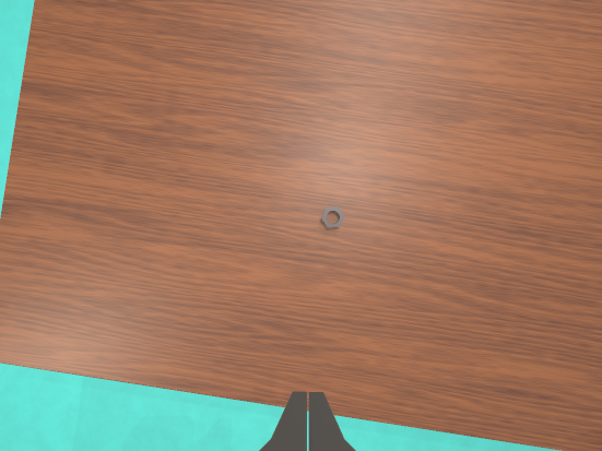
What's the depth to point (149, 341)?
The camera is 44.4cm from point (149, 341).
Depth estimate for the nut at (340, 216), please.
The camera is 42.1cm from the nut at (340, 216).
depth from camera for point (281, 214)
It's roughly 43.6cm from the lens.
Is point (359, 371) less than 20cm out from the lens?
No.
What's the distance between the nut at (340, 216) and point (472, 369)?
About 26.0cm, straight-line.
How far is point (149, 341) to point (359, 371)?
I'd say 27.7cm.
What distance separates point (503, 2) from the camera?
Roughly 42.4cm from the viewpoint.
